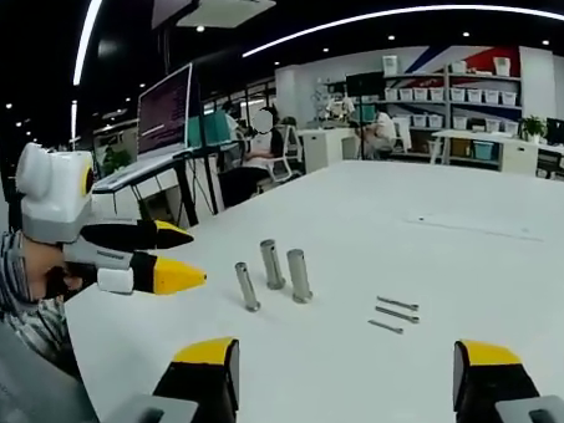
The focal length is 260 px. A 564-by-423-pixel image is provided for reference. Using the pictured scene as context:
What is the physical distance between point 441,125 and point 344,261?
507.7 cm

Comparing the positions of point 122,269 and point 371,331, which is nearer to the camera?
point 122,269

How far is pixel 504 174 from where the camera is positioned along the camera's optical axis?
2.368 feet

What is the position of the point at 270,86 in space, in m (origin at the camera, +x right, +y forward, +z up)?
(-0.402, 6.327, 3.236)

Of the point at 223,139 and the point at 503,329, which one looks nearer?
the point at 503,329

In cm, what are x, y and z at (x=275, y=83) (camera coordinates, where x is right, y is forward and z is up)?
(-27.5, 626.0, 327.8)

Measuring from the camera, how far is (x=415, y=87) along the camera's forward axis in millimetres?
4406

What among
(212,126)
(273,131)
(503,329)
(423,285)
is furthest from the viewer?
(273,131)

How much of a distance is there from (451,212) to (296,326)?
0.425 meters

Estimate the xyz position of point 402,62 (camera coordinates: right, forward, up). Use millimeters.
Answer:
(2398, 4564, 3260)

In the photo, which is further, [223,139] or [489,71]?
[489,71]

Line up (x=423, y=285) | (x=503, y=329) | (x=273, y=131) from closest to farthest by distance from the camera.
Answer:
(x=503, y=329)
(x=423, y=285)
(x=273, y=131)

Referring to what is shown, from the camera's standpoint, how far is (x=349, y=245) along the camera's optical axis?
16.56 inches

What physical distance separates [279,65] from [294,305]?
23.012ft

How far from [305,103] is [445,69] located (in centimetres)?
335.8

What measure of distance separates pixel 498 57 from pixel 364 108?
2.930m

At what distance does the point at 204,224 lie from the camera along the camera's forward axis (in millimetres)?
627

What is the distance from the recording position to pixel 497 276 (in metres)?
0.257

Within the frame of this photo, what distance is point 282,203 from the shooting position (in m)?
0.691

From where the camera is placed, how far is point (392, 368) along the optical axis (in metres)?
0.187

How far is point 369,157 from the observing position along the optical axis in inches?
162.74

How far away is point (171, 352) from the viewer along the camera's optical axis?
0.248 m

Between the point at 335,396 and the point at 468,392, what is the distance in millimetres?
158
